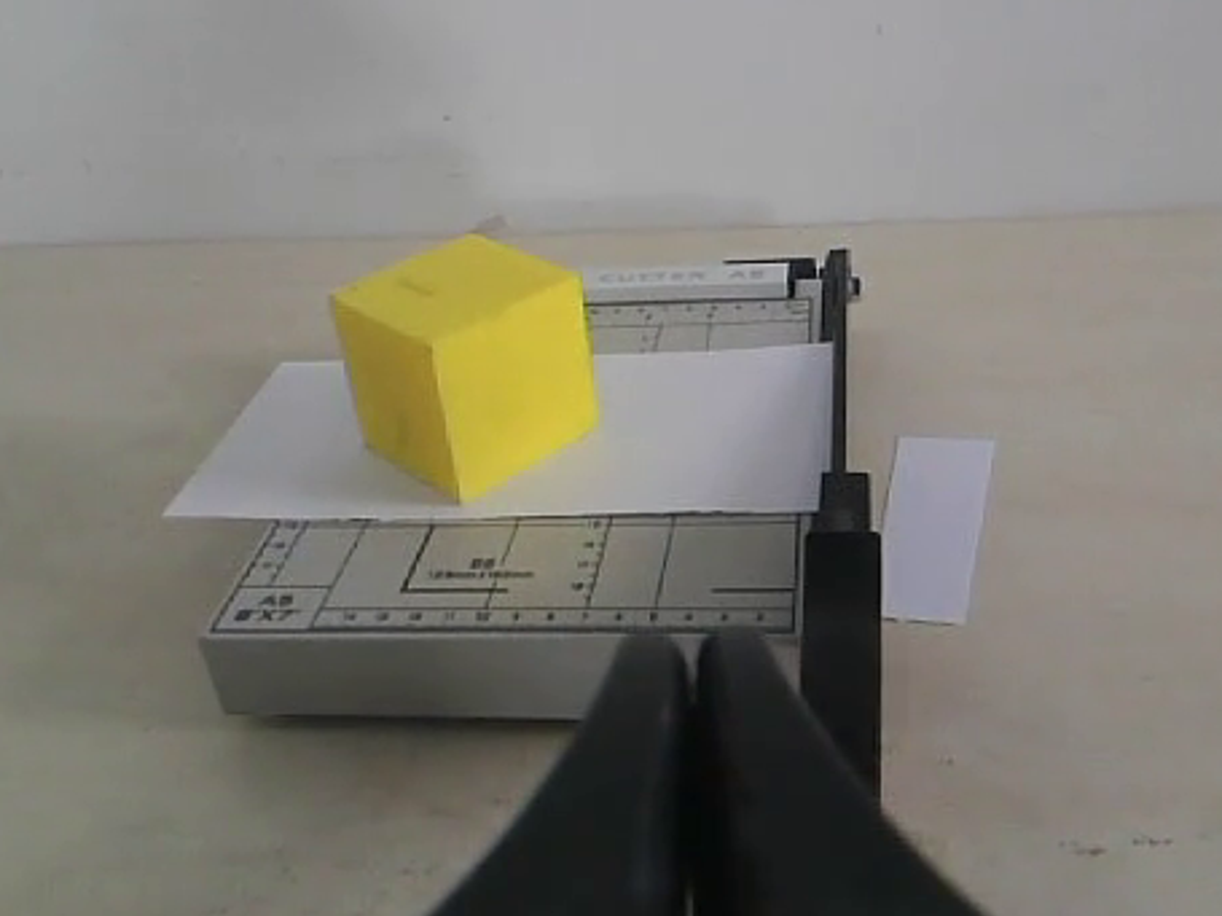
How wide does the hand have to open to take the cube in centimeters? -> 8.4 centimetres
